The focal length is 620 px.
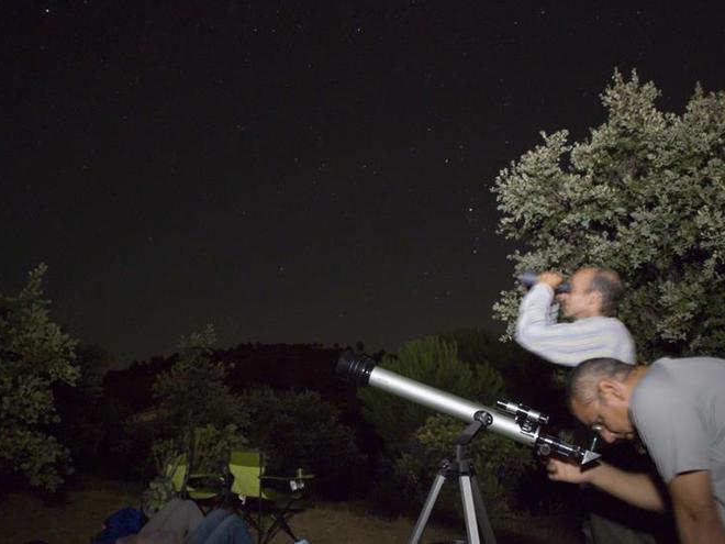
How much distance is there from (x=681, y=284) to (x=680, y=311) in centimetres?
29

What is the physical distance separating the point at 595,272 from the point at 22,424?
26.3 feet

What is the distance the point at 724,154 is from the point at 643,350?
7.58 ft

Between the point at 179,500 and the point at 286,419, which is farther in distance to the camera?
the point at 286,419

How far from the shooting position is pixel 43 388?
28.4ft

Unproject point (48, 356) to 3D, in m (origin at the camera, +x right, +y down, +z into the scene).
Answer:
(-4.39, 1.18, 8.44)

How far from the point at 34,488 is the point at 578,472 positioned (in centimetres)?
1059

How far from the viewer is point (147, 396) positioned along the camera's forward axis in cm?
3160

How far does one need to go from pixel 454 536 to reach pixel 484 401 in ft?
19.7

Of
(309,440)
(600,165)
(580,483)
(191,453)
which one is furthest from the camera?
(309,440)

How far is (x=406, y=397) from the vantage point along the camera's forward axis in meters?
2.76

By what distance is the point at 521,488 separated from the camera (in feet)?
49.9

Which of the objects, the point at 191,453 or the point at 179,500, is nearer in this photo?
the point at 179,500

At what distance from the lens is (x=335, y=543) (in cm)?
786

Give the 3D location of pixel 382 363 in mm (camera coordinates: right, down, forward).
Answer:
(514, 2378, 16306)

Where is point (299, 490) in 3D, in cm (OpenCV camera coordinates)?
(-72, 247, 701)

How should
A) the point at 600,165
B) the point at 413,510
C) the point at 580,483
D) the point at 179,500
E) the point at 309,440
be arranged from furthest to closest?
1. the point at 309,440
2. the point at 413,510
3. the point at 600,165
4. the point at 179,500
5. the point at 580,483

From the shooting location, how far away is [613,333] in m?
2.88

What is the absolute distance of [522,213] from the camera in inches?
299

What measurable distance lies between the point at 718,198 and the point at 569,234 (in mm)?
1604

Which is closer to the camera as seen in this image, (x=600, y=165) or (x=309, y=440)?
(x=600, y=165)

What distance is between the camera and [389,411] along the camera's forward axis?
571 inches

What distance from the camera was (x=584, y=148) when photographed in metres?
7.28
